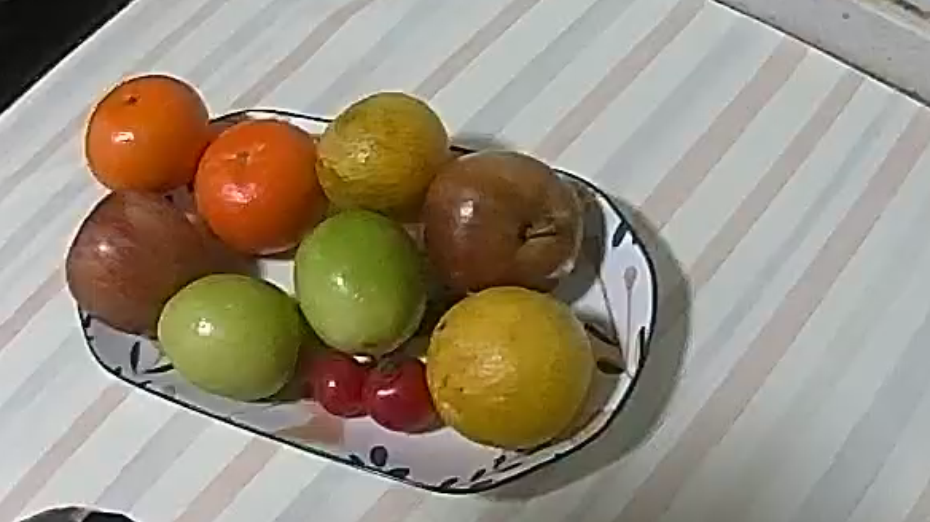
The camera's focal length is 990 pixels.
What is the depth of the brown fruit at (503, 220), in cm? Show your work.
True span ≈ 6.6 cm
Opposite edges: (422, 226), (583, 216)
Span in pixels = √((583 - 422)² + (226 - 216)²) = 161 px
Depth = focal length × true span / span in pixels = 990 × 6.6 / 161 = 40.6 cm
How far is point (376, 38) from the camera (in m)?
0.542
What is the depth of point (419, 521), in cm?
38.9
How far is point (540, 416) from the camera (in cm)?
35.6
